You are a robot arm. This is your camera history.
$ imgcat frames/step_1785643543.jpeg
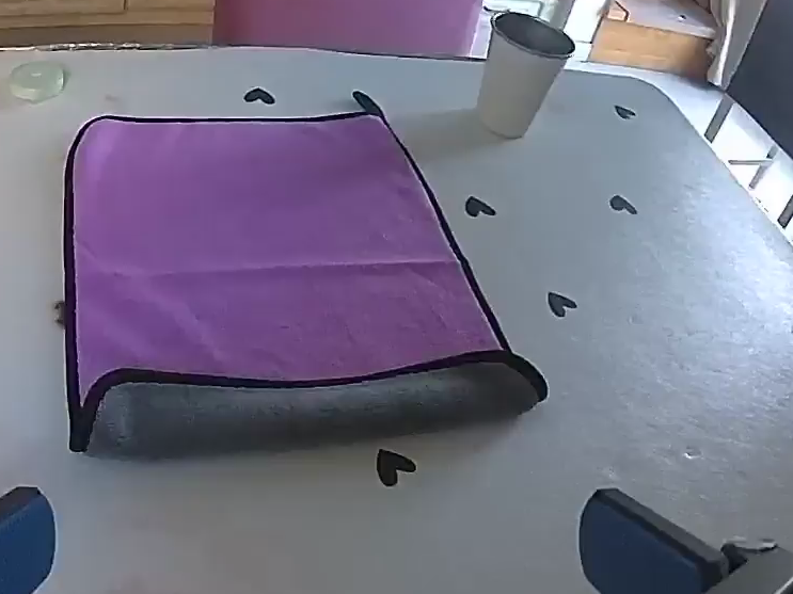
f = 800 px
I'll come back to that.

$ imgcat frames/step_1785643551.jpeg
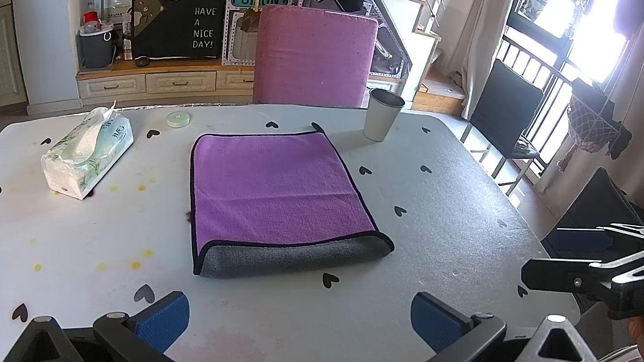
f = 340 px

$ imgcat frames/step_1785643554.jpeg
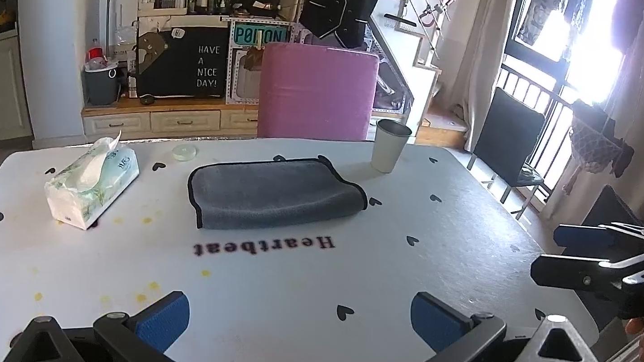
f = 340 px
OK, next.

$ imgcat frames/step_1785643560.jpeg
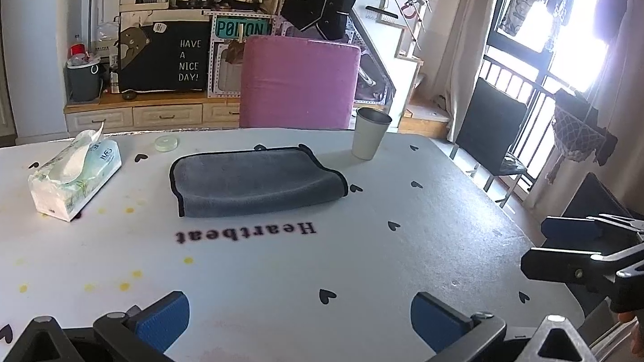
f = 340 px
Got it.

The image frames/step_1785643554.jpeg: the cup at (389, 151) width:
64 mm
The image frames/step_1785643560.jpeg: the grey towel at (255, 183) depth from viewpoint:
592 mm
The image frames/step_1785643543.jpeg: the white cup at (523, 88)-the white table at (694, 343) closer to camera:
the white table
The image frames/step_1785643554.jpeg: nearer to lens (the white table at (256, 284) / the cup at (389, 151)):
the white table
